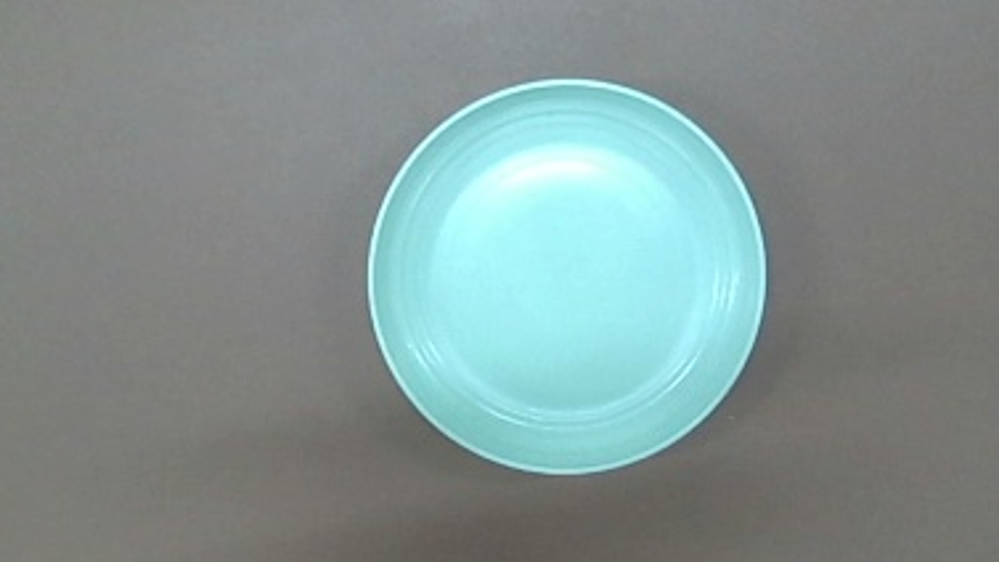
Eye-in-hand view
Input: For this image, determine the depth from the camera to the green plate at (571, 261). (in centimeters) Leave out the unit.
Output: 53
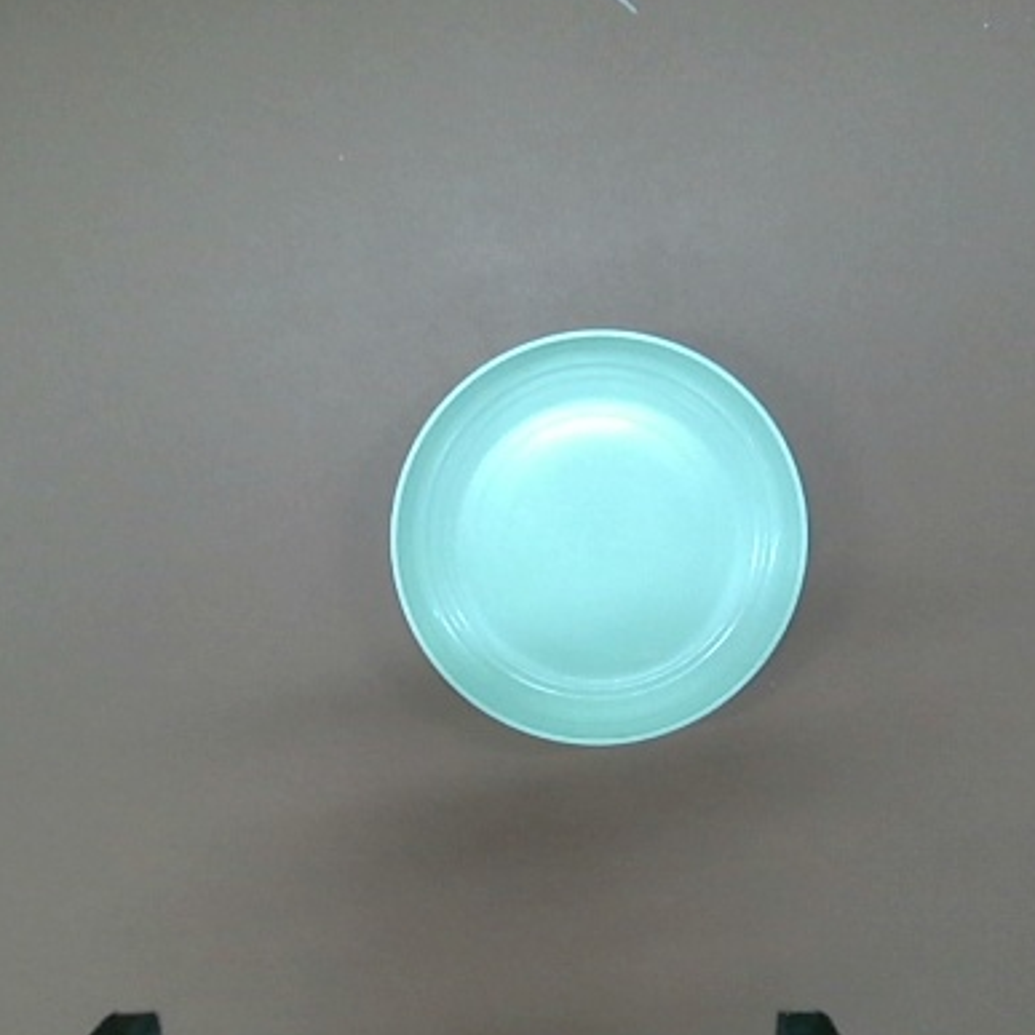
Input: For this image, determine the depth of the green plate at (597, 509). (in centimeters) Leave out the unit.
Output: 51
